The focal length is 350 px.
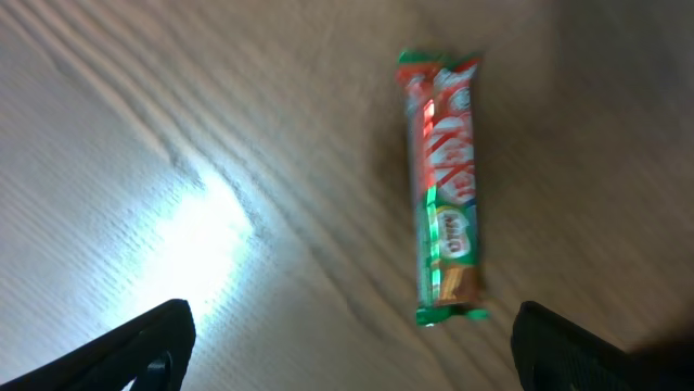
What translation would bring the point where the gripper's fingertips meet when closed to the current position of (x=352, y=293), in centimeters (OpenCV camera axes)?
(0.2, 2.2, 10.7)

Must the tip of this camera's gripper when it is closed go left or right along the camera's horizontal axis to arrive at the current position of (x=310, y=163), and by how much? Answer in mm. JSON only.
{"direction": "left", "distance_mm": 20}

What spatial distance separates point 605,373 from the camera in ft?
0.202

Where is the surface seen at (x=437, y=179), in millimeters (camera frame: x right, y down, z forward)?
(41, -8, 167)

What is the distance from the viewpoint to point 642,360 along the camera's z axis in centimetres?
20.6

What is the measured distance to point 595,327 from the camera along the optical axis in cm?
20.3

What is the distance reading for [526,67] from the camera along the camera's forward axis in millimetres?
178

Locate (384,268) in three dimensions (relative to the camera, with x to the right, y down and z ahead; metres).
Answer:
(0.019, 0.041, 0.199)

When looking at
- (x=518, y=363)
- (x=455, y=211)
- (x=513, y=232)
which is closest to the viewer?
(x=518, y=363)

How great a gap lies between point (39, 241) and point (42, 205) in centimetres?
2.2

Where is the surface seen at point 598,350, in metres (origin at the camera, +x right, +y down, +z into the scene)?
(0.047, 0.029, 0.066)

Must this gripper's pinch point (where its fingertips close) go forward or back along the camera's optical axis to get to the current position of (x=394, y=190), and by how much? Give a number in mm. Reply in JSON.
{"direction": "forward", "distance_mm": 96}

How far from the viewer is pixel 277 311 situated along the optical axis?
20.6 cm

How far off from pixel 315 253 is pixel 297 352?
0.208 ft

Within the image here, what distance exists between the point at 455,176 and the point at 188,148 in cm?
14.0

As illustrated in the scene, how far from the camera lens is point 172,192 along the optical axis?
19.4 centimetres

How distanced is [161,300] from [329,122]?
0.143 m

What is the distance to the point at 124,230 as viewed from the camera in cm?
19.9

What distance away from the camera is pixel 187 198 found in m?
0.194

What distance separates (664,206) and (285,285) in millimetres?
213

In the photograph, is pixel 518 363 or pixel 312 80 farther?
pixel 312 80

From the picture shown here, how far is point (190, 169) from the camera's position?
192 mm

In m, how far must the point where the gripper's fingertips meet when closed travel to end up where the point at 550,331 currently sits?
0.049

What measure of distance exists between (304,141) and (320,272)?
2.90 inches

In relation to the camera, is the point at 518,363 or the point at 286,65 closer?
the point at 518,363

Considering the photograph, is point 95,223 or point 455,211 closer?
point 455,211

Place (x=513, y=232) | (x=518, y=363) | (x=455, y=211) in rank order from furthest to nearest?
(x=513, y=232), (x=455, y=211), (x=518, y=363)
